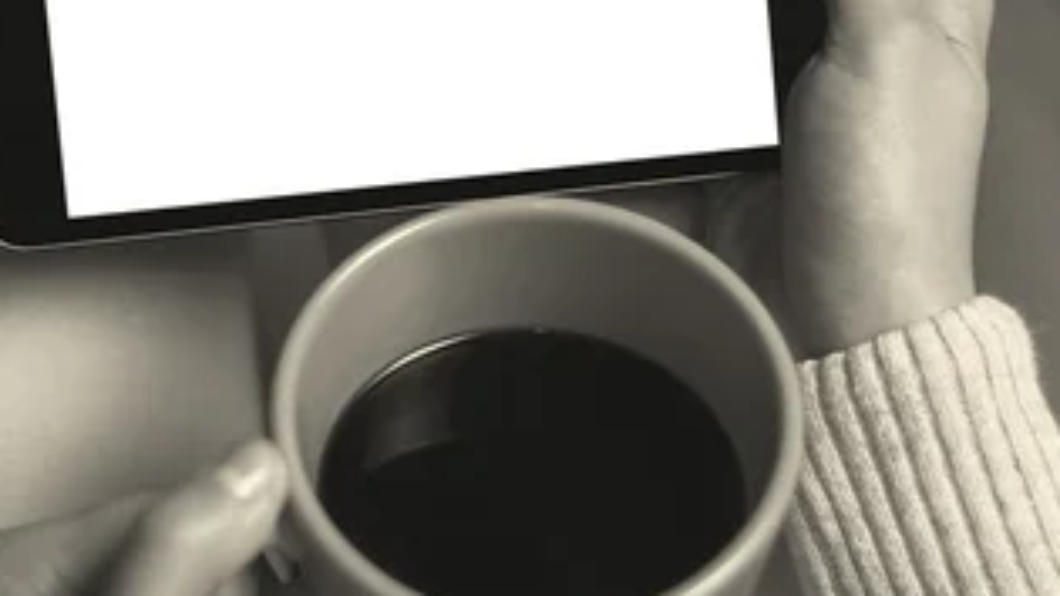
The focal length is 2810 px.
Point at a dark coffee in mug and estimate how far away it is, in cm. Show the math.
Position in the image: (533, 476)
Opposite edges: (321, 459), (748, 489)
Apparent size = √((748 - 321)² + (489 - 459)²) = 428 px
Physical size ≈ 8.6 cm
Depth = focal length · physical size / apparent size = 2810 · 8.6 / 428 = 56.5 cm
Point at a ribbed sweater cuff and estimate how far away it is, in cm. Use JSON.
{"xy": [947, 516], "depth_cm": 61.0}
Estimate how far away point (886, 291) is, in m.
0.628
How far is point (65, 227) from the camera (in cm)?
63.8
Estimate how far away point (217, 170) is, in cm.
64.1
